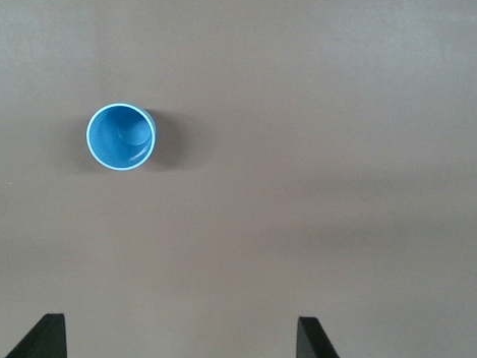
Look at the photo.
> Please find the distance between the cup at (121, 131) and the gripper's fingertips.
Estimated at 16.6in.
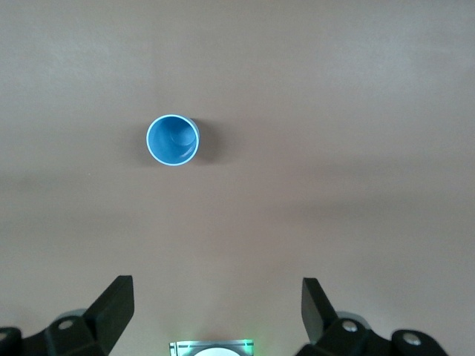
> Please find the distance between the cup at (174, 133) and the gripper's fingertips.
Estimated at 15.8in.
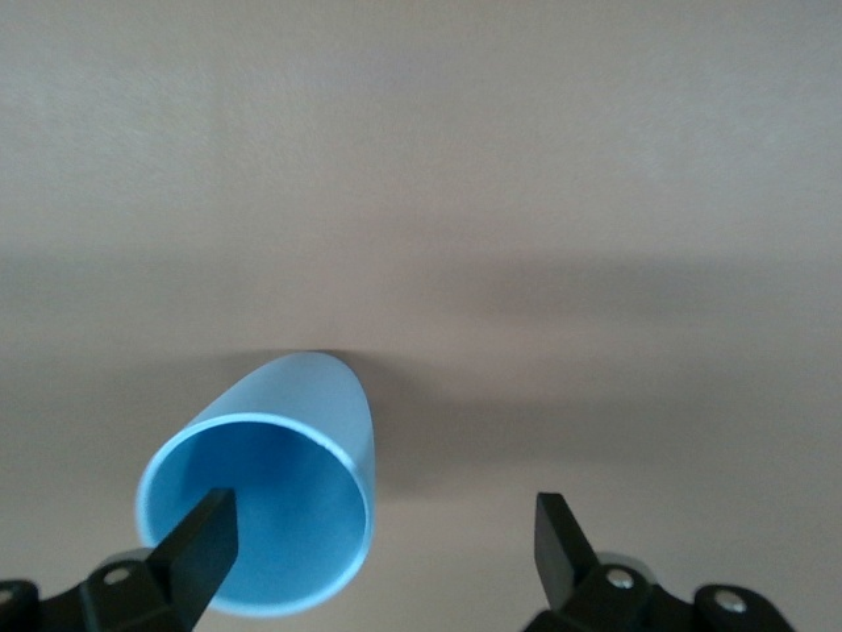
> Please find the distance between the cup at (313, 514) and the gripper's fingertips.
Estimated at 2.9in.
